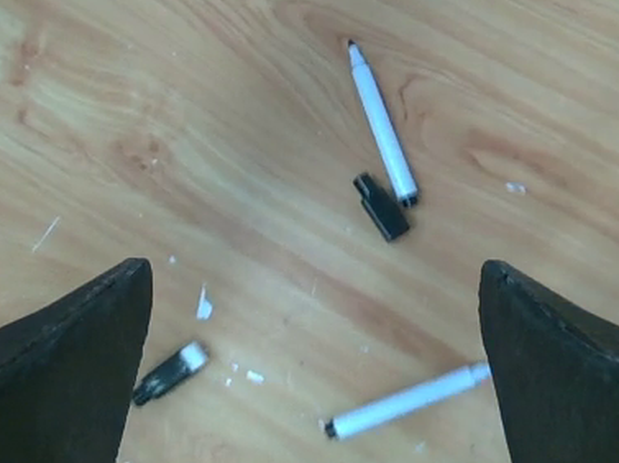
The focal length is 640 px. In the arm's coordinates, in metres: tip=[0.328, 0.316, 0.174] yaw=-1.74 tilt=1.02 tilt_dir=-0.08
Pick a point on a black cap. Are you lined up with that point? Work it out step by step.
Black cap: at (380, 204)
Where the gripper would land if lowered straight down: (351, 281)
Error right in the image ≈ 0.014 m
Error up in the image ≈ 0.036 m
Image right, in the arm's axes = (cos(yaw), sin(yaw)) = (cos(-1.74), sin(-1.74)) = (-0.168, -0.986)
Image up, in the arm's axes = (-sin(yaw), cos(yaw)) = (0.986, -0.168)
Move = error right * image right + error up * image up = 0.014 * (-0.168, -0.986) + 0.036 * (0.986, -0.168) = (0.033, -0.020) m
Target = tip + move = (0.328, 0.316) + (0.033, -0.020) = (0.361, 0.296) m
Distance to move = sqrt(0.033^2 + (-0.020)^2) = 0.039 m
Lined up (within 0.02 m)? 0.039 >= 0.02, so no
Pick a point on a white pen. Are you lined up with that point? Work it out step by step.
White pen: at (394, 161)
Where the gripper would land if lowered straight down: (351, 281)
Error right in the image ≈ 0.021 m
Error up in the image ≈ 0.055 m
Image right, in the arm's axes = (cos(yaw), sin(yaw)) = (cos(-1.74), sin(-1.74)) = (-0.168, -0.986)
Image up, in the arm's axes = (-sin(yaw), cos(yaw)) = (0.986, -0.168)
Move = error right * image right + error up * image up = 0.021 * (-0.168, -0.986) + 0.055 * (0.986, -0.168) = (0.051, -0.030) m
Target = tip + move = (0.328, 0.316) + (0.051, -0.030) = (0.379, 0.286) m
Distance to move = sqrt(0.051^2 + (-0.030)^2) = 0.059 m
Lined up (within 0.02 m)? 0.059 >= 0.02, so no
